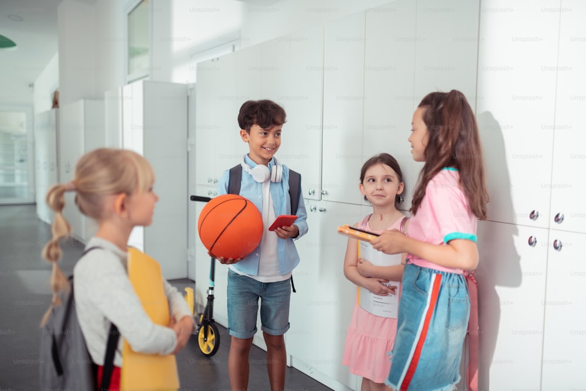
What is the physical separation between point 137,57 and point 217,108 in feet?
12.6

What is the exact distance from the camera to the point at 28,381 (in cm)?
267

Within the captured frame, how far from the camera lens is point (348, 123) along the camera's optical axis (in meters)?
2.40

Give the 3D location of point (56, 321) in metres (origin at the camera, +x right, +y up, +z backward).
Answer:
(-0.59, -0.31, -1.16)

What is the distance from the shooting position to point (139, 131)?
4.82m

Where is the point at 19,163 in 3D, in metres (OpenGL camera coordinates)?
(-7.71, 0.91, -13.05)

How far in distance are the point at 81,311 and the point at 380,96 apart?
1.60 m

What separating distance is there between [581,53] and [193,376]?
2.50 metres

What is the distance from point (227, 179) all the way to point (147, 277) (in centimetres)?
108

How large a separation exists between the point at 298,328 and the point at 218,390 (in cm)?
57

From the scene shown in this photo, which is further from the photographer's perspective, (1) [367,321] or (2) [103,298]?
(1) [367,321]

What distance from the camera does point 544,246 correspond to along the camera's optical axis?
1.62 metres

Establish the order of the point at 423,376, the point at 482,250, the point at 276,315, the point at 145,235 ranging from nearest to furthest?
1. the point at 423,376
2. the point at 482,250
3. the point at 276,315
4. the point at 145,235

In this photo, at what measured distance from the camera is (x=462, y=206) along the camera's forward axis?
1504 millimetres

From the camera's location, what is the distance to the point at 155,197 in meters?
1.25

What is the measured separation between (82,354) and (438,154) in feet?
3.97

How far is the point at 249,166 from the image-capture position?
2.18m

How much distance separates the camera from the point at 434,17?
1.94 meters

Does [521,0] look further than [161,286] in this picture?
Yes

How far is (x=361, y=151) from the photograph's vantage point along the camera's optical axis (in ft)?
7.63

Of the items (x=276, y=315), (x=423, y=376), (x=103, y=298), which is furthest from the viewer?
(x=276, y=315)

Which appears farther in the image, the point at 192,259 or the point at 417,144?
the point at 192,259

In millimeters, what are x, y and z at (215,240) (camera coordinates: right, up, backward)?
(-333, -193, -1988)
